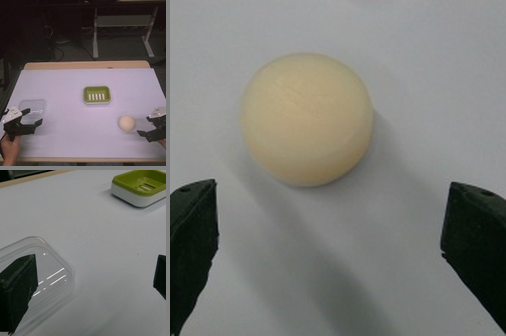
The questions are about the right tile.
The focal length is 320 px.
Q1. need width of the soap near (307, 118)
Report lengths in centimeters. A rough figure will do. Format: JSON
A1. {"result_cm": 6}

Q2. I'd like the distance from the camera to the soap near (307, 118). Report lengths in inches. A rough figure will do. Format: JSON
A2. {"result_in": 6}

